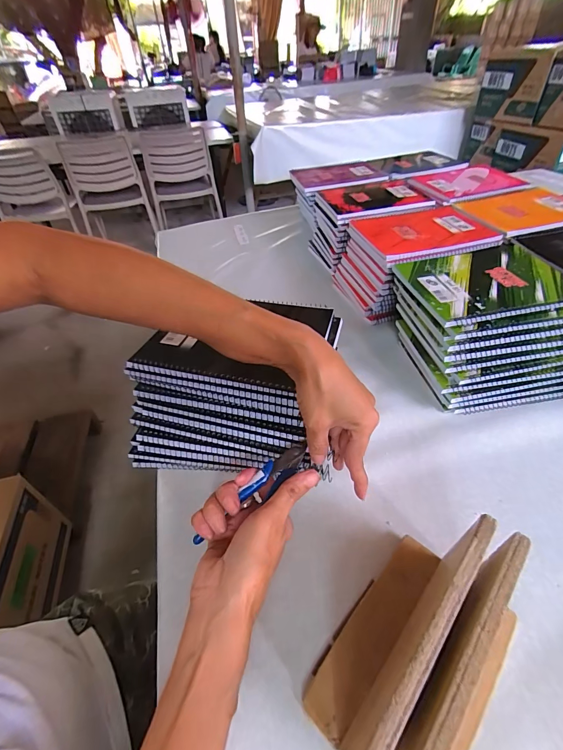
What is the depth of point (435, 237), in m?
0.572
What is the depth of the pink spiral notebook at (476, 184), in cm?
73.3
